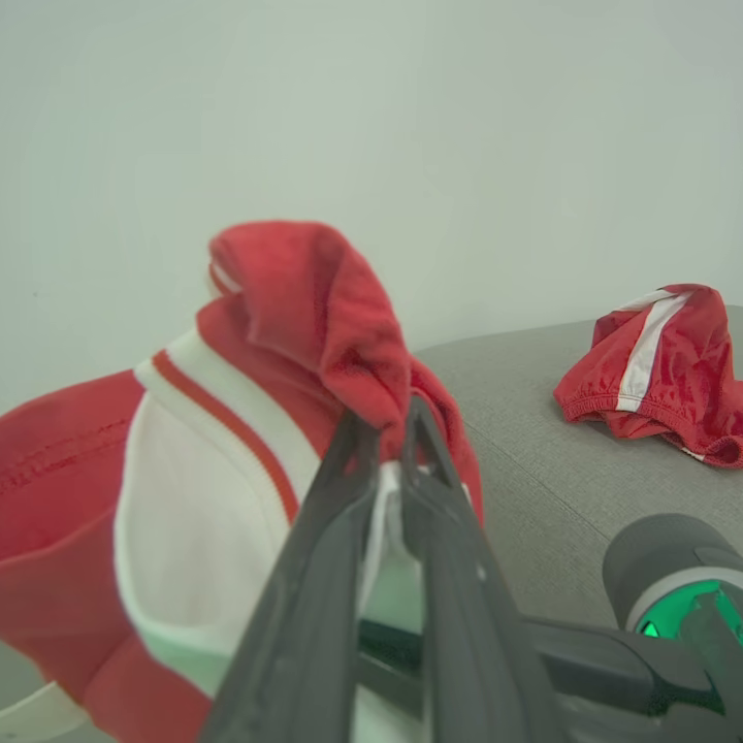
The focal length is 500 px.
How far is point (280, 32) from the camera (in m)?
0.476
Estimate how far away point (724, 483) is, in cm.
48.3
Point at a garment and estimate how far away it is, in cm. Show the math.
Pixel: (652, 383)
Opposite edges: (658, 434), (702, 286)
Size in pixels = √((702 − 658)² + (434 − 286)²) = 154 px
Actual size ≈ 15.1 cm
Depth = focal length × actual size ÷ size in pixels = 500 × 15.1 ÷ 154 = 49.0 cm
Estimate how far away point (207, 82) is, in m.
0.463
